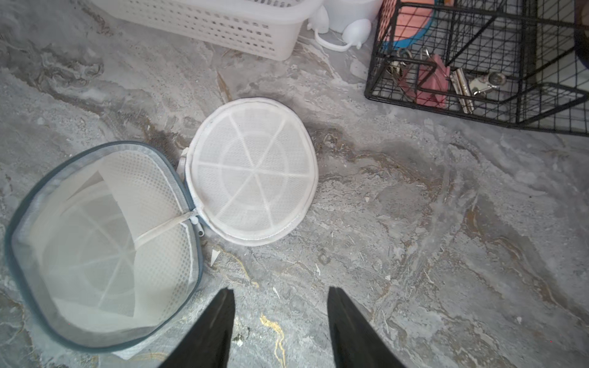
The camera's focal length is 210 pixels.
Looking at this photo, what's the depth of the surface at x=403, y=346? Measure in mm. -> It's roughly 227 millimeters from the lens.
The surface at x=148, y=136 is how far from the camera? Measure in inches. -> Looks like 11.1 inches.
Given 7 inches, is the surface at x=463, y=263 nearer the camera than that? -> Nope
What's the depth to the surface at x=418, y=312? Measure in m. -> I'd estimate 0.232 meters.
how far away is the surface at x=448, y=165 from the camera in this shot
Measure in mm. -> It's 258 millimeters away.
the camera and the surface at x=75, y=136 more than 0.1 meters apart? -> Yep
